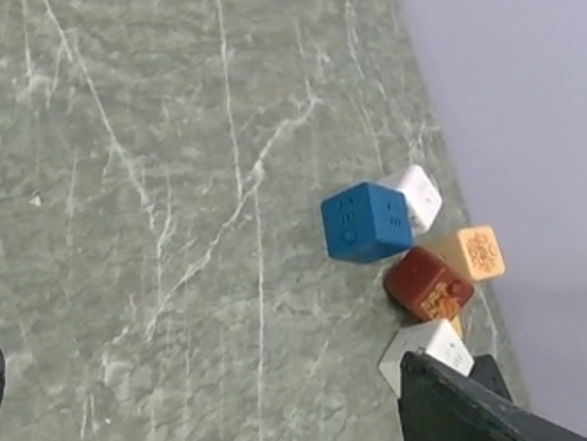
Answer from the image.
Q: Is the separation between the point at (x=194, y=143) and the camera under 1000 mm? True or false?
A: true
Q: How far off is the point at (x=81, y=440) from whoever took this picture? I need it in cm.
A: roughly 42.9 cm
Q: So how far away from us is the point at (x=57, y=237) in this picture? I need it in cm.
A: roughly 46.7 cm
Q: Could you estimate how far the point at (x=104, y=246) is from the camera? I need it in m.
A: roughly 0.493 m
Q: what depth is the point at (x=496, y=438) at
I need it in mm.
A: roughly 96 mm
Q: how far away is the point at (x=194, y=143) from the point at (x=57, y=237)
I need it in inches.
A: roughly 6.7 in
